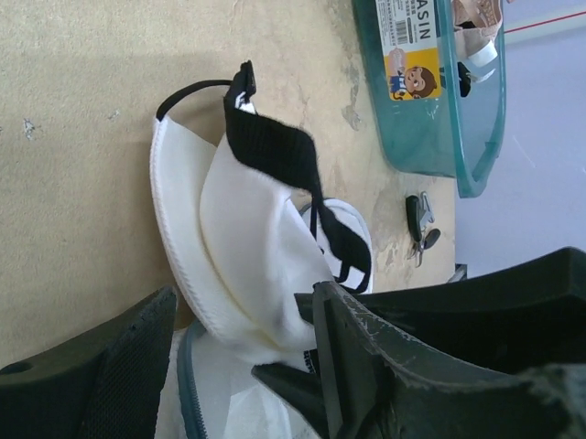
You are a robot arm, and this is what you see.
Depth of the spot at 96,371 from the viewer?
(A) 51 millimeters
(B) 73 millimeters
B
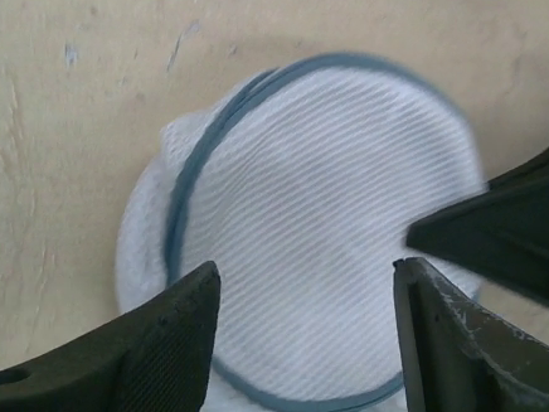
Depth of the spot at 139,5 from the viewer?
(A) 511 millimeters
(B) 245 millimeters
B
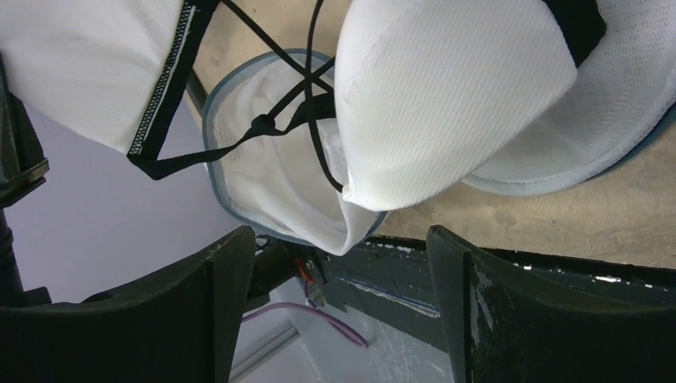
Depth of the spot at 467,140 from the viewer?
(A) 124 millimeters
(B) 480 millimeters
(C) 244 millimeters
A
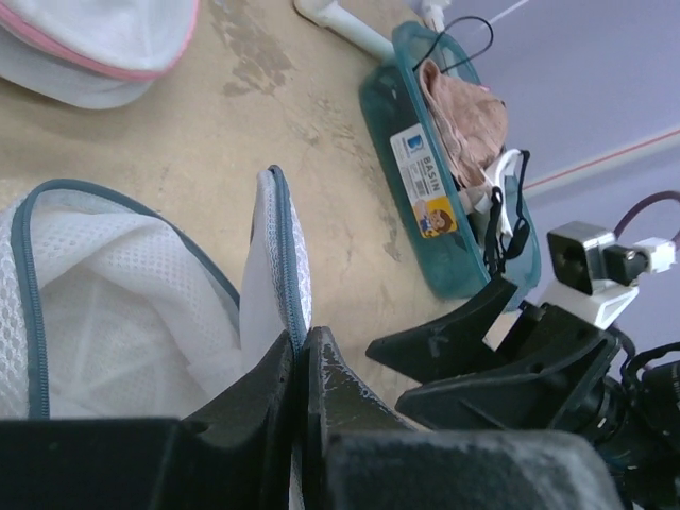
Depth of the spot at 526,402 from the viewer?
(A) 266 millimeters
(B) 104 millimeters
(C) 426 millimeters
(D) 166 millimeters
A
